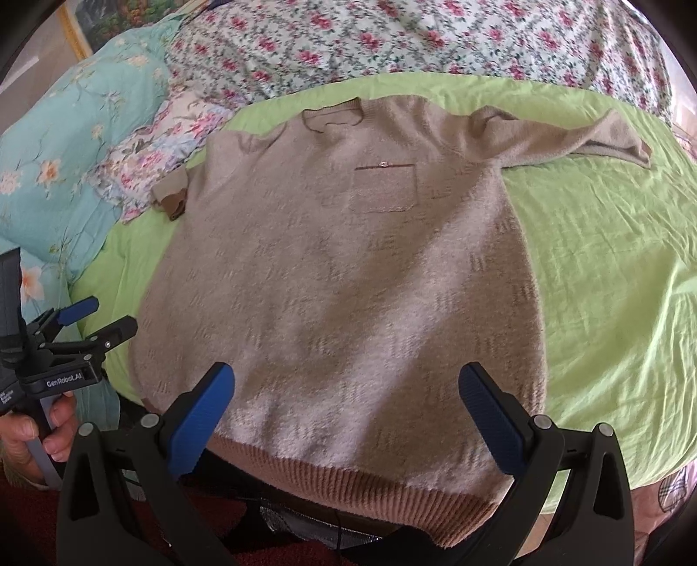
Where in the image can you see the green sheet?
[610, 261]

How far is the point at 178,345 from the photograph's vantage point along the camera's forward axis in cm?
25.6

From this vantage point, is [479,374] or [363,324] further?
[363,324]

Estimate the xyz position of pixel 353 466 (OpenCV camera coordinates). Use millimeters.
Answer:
(6, 132, 163)

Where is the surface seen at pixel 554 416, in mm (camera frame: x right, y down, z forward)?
(156, 97, 136)

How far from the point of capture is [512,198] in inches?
10.30

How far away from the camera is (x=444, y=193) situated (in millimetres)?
289

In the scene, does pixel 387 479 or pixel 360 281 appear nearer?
pixel 387 479

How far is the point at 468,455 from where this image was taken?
0.456 ft

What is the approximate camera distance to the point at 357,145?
14.75 inches

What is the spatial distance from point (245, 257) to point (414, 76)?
0.539 m

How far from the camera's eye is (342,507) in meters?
0.157

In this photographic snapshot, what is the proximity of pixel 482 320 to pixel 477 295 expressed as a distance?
23mm

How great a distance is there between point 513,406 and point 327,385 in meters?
0.148

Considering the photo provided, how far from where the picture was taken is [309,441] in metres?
0.176

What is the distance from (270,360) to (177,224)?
1.162ft

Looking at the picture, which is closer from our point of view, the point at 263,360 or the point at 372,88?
the point at 263,360

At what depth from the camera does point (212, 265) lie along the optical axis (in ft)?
1.017
